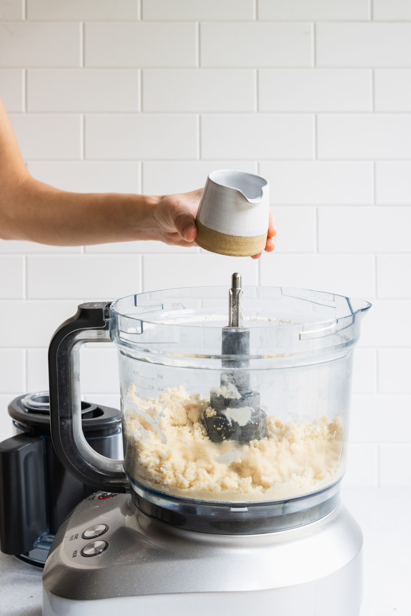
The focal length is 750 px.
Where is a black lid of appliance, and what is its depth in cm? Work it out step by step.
Pixel: (40, 413)
Endpoints: (8, 407), (121, 419)
Span in the image = sqrt((121 - 8)**2 + (419 - 407)**2) = 114 px
Actual span ~ 13.0 cm
Distance = focal length * actual span / span in the image = 750 * 13.0 / 114 = 85.5 cm
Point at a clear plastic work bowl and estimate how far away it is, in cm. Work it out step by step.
Pixel: (199, 366)
Endpoints: (123, 410), (351, 377)
Span in the image = sqrt((351 - 123)**2 + (410 - 377)**2) = 230 px
Actual span ~ 20.6 cm
Distance = focal length * actual span / span in the image = 750 * 20.6 / 230 = 67.2 cm
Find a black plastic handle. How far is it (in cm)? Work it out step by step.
Pixel: (71, 400)
Endpoints: (78, 307), (87, 485)
Span in the image = sqrt((87 - 78)**2 + (485 - 307)**2) = 178 px
Actual span ~ 17.5 cm
Distance = focal length * actual span / span in the image = 750 * 17.5 / 178 = 73.7 cm
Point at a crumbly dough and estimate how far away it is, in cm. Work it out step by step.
Pixel: (225, 464)
Endpoints: (127, 440), (343, 469)
Span in the image = sqrt((343 - 127)**2 + (469 - 440)**2) = 218 px
Actual span ~ 19.4 cm
Distance = focal length * actual span / span in the image = 750 * 19.4 / 218 = 66.7 cm
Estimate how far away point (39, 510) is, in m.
0.825
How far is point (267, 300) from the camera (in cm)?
87.6
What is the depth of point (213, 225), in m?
0.700
